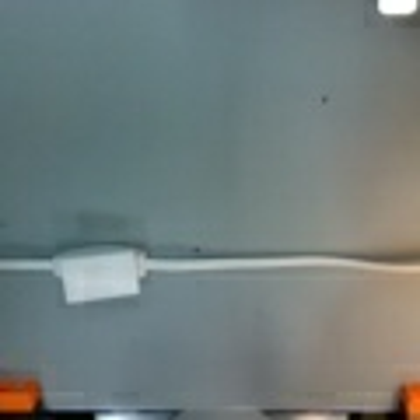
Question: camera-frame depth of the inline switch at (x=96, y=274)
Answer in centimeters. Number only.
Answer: 32.5

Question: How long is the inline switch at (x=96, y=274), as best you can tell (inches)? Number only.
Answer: 2.0

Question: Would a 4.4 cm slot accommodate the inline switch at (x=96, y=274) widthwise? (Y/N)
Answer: Y.

